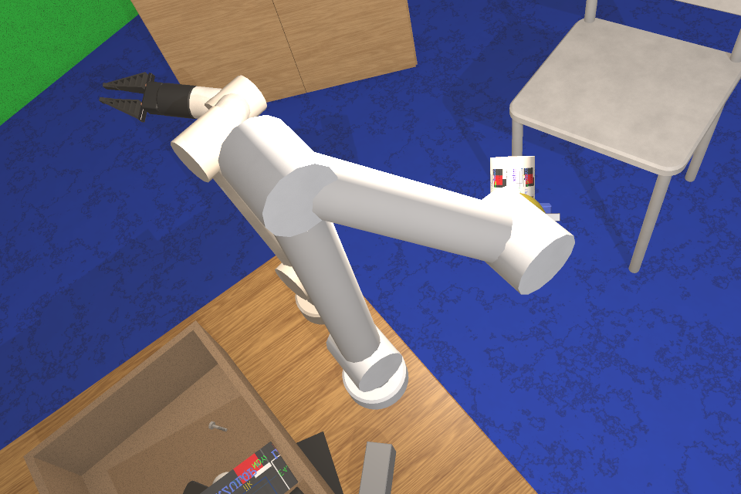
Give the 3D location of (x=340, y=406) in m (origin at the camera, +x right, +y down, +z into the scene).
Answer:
(-0.047, 0.247, 0.927)

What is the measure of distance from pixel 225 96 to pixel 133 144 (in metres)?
1.664

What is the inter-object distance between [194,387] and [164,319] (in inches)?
39.70

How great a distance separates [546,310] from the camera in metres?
1.693

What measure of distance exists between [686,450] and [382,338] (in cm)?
101.6

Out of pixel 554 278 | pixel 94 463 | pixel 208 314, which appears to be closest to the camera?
pixel 94 463

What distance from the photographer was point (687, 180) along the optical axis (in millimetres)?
1834

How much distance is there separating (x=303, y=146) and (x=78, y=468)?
71.8cm

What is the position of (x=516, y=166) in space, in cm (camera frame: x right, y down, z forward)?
(19.9, -11.0, 81.2)

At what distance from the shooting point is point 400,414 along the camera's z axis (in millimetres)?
902

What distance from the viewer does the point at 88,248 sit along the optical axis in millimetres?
2165

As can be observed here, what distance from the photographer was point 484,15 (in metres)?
2.449

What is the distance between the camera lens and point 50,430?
100.1 centimetres

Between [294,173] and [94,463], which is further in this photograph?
[94,463]

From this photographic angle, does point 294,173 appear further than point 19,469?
No

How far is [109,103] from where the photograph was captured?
1026 millimetres

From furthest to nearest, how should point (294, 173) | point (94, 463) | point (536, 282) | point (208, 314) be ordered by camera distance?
point (208, 314), point (94, 463), point (536, 282), point (294, 173)

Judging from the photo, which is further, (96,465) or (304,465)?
(96,465)

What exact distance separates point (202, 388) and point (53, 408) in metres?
1.120

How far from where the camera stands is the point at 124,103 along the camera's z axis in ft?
3.333

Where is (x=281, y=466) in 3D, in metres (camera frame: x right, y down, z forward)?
(-0.115, 0.284, 0.772)

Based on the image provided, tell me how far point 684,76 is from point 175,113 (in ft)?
3.959

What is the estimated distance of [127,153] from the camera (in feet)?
7.893
